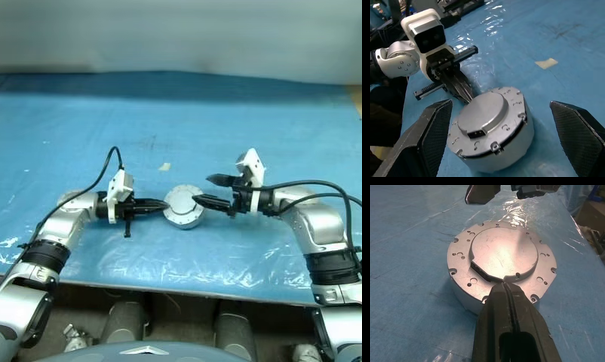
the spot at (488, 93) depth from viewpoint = 167 millimeters
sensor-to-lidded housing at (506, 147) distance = 117 millimeters
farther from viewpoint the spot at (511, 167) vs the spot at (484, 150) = the spot at (511, 167)
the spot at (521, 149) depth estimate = 130 millimeters
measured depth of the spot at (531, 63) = 255 millimeters
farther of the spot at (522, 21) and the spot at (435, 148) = the spot at (522, 21)
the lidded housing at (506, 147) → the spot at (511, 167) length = 46 millimeters
